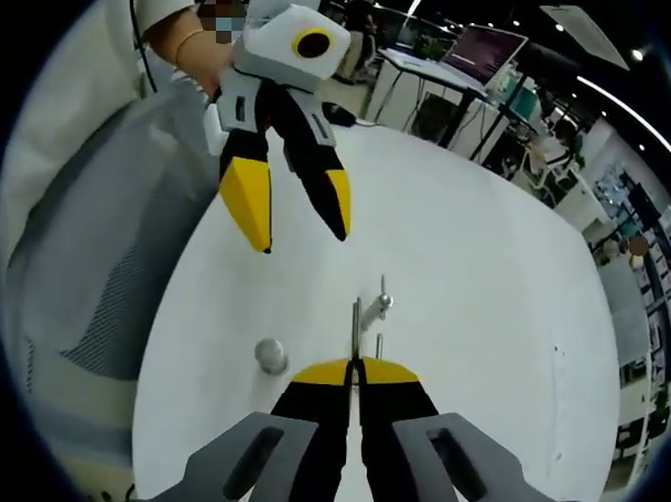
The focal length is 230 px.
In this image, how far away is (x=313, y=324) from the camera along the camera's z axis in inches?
8.55

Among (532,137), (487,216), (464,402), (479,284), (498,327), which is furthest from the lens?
(532,137)

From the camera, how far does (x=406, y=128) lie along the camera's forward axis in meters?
1.750

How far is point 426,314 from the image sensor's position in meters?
0.246

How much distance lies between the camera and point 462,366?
21.5cm

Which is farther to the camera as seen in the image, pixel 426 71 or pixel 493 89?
pixel 493 89

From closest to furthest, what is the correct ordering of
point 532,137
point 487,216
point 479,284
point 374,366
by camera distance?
point 374,366 < point 479,284 < point 487,216 < point 532,137

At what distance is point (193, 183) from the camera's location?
10.45 inches

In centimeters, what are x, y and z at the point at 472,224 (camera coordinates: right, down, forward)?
(23.8, -4.9, 35.8)

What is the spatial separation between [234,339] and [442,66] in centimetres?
95.0

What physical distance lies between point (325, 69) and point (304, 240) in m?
0.183

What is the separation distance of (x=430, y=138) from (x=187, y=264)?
241.0 cm

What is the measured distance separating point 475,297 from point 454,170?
1.032ft

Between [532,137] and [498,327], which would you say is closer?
[498,327]

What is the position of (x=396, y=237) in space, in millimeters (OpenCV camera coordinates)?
(80, -18, 300)

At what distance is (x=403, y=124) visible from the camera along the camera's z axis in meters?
1.781

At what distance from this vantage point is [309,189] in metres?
0.156

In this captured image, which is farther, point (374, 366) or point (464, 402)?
point (464, 402)

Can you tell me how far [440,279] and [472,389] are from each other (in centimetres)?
14.7

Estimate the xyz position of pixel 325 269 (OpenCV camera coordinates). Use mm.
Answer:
(-11, 20, 254)

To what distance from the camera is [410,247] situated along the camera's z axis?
0.296 meters

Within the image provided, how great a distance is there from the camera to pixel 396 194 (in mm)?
352

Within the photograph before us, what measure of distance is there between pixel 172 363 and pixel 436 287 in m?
0.307
